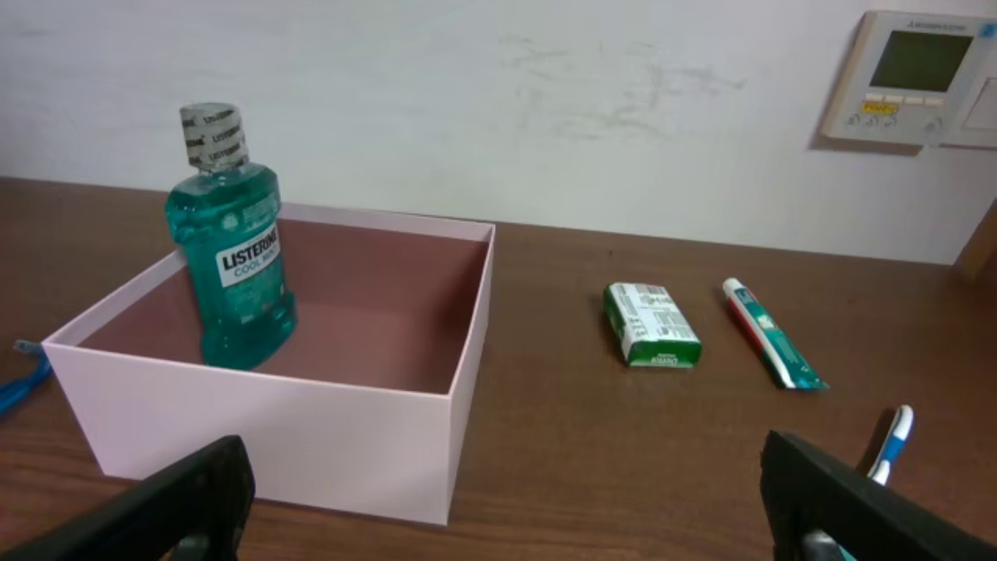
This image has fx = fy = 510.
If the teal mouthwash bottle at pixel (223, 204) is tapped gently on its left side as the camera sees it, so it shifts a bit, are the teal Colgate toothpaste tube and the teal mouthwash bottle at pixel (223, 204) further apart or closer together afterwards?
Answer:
closer together
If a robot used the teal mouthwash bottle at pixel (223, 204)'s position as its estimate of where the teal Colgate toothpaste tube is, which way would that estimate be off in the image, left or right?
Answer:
left
